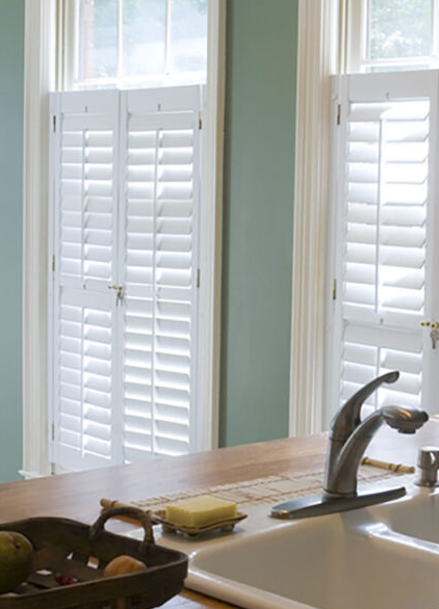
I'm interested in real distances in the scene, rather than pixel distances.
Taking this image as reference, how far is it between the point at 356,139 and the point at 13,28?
73.7 inches

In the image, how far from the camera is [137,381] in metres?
4.30

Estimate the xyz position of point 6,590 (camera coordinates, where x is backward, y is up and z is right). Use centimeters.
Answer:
(-132, -32, -24)

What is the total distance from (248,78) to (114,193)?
0.75 m

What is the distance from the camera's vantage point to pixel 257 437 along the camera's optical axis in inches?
155

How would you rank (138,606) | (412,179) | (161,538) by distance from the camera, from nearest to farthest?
(138,606) → (161,538) → (412,179)

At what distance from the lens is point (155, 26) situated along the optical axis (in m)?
4.29

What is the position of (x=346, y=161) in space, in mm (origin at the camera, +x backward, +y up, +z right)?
(-3590, 445, 396)

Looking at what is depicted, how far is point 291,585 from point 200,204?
2464 millimetres

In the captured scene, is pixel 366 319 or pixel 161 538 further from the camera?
pixel 366 319

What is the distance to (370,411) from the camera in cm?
356

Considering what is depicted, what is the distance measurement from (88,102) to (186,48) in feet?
1.56

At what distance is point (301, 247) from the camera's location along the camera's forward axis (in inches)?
147

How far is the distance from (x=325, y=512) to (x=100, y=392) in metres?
2.74

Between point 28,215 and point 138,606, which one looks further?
point 28,215

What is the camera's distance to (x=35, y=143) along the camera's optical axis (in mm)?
4663

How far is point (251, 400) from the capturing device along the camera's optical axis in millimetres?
3943

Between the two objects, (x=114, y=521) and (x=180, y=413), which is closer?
(x=114, y=521)

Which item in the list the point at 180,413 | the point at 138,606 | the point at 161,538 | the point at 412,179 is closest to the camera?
the point at 138,606

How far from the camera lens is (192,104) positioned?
4.04 m

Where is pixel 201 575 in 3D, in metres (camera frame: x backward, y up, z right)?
(-1.50, -0.35, -0.02)

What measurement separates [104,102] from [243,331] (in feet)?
3.50

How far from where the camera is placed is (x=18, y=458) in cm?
490
